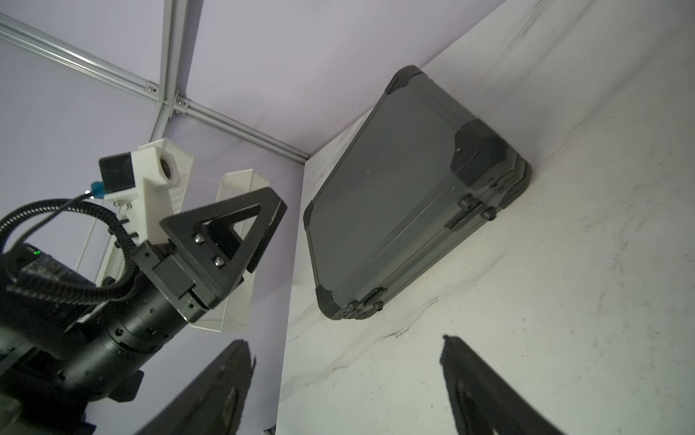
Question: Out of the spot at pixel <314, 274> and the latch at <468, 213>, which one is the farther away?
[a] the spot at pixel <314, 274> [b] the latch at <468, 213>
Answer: a

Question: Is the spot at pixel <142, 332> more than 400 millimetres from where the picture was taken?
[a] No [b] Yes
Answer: a

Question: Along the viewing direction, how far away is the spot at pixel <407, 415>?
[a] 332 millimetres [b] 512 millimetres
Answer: a

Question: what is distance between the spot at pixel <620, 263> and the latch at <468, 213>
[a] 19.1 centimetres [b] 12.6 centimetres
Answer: b

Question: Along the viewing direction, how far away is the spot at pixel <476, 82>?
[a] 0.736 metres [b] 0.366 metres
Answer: b

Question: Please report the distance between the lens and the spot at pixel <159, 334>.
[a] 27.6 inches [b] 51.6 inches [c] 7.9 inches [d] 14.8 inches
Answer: c

